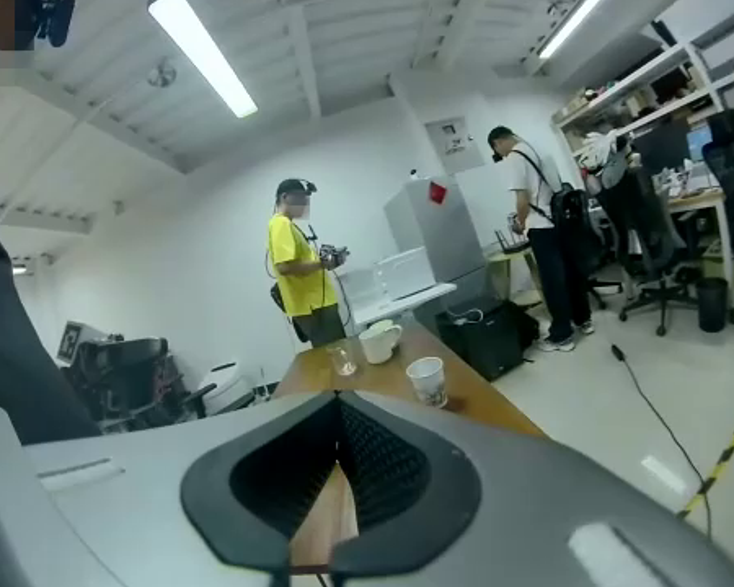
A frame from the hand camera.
**Question:** Pick the nearer of the spot at pixel (289, 294) and the spot at pixel (459, 57).
**Answer:** The spot at pixel (289, 294)

**Question:** For the spot at pixel (411, 393) and the spot at pixel (540, 377), whose distance to the camera is larger?
**Answer:** The spot at pixel (540, 377)

**Question:** what depth is the spot at pixel (305, 196) at
Give it in meters.
**Answer:** 1.59 m

**Question:** Between the spot at pixel (145, 248) and the spot at pixel (428, 229), which is at greater depth?
**Answer:** The spot at pixel (145, 248)

**Question:** Distance between the spot at pixel (428, 229) and the spot at pixel (305, 196) please
Give it in meters.
**Answer:** 0.95 m

